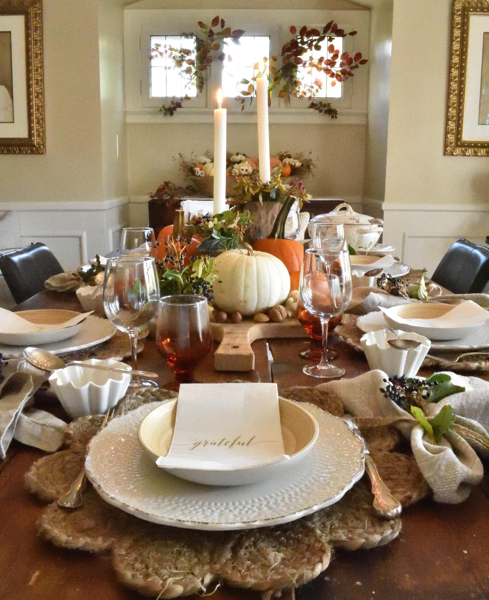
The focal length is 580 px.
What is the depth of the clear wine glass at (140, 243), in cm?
144.4
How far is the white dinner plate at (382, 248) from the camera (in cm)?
211.5
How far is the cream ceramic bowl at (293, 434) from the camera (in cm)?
59.3
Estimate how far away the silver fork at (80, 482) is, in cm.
54.2
